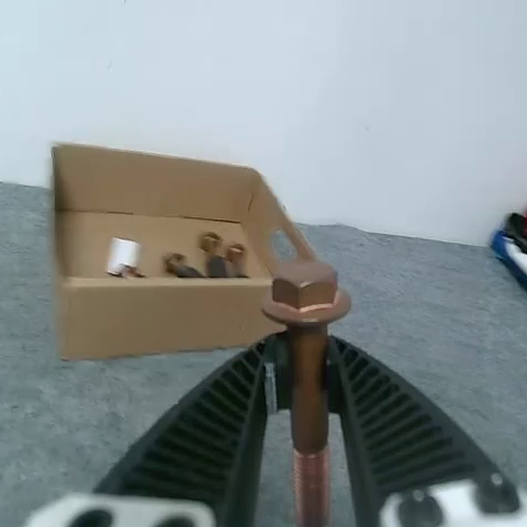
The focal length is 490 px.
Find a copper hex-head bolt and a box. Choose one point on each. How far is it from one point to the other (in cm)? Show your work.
Copper hex-head bolt: at (305, 301), depth: about 11.5 cm
Box: at (158, 202), depth: about 48.1 cm
Gap across the image: about 17.7 cm
Depth gap = 48.1 - 11.5 = 36.6 cm
Distance = sqrt(gap across the image^2 + depth gap^2) = sqrt(17.7^2 + 36.6^2) = 40.7 cm
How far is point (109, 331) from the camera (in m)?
0.323
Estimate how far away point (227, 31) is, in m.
0.449
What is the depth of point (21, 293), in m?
0.355
